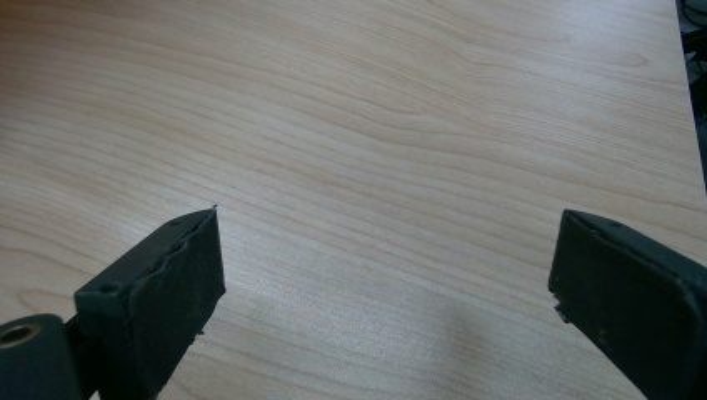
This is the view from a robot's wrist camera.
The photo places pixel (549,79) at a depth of 18.4 centimetres.
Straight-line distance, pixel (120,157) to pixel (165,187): 2.5 centimetres.
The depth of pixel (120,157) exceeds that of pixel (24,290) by 2.8 centimetres.
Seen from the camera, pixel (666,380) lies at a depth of 6.1 centimetres.
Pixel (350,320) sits 11.8 centimetres from the camera.
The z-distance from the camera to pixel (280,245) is 13.0 centimetres.
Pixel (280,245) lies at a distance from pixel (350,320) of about 3.6 centimetres.
